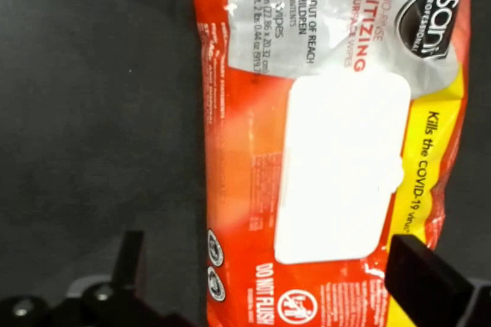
Q1. If I'm looking through this camera, how far away is the white lid?
A1. 9.2 in, roughly.

Q2. Could you tell me whether the white lid would fit into a gap 1 in wide? (yes/no)
A2. no

